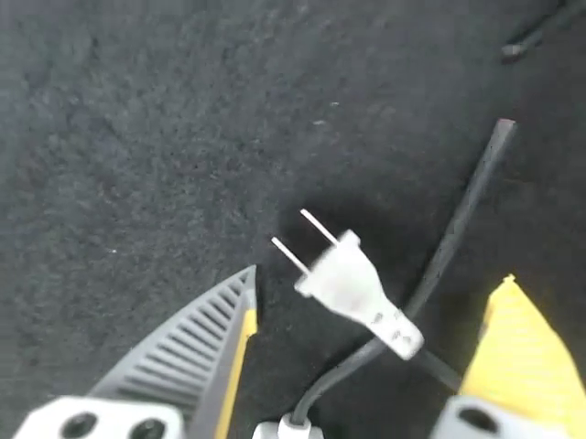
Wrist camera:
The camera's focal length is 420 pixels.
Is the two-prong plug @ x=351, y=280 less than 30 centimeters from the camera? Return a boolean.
True
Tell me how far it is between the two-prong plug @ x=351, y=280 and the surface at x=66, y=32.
Approximately 10.7 centimeters.
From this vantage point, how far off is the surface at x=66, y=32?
Approximately 11.5 centimeters.
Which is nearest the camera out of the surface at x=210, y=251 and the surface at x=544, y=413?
The surface at x=544, y=413.
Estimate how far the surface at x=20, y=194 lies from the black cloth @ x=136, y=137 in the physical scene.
Approximately 4.2 centimeters.
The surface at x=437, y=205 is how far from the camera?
Approximately 13.8 centimeters.
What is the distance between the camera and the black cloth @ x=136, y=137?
Approximately 12.6 centimeters.
